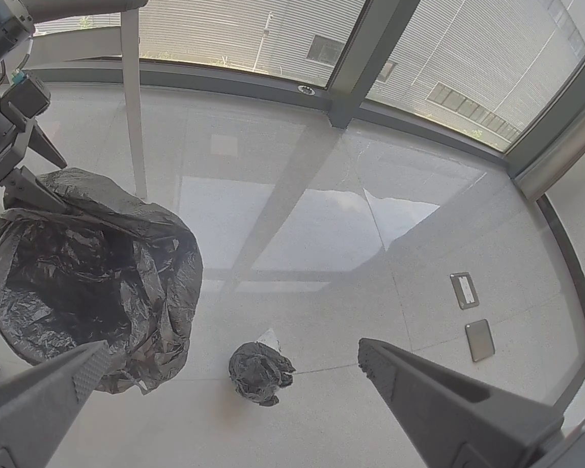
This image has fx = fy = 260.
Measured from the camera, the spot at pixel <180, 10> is 24.3 inches away.
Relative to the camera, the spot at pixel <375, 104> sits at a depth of 42.8 inches.
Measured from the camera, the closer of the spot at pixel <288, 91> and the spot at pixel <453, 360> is the spot at pixel <453, 360>.
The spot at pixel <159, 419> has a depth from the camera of 14.2 inches.
